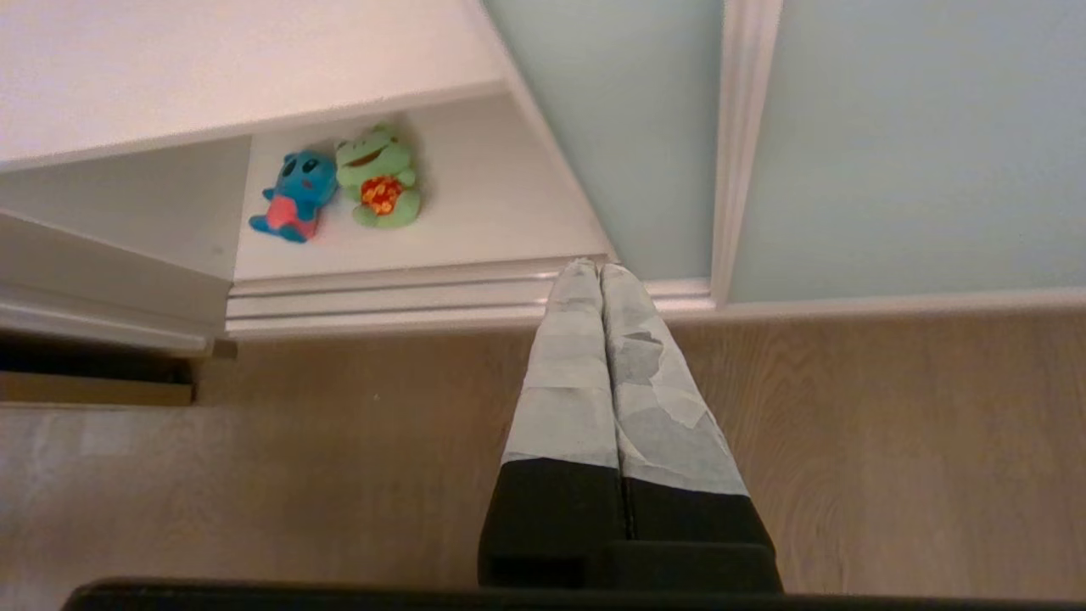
Hit the small blue plush toy near (303, 192) from its right side, as seen in the image: would it move toward the picture's middle?
No
Would a gripper entering from the left border of the photo reach the frog near (375, 159) sooner than one entering from the right border?
Yes
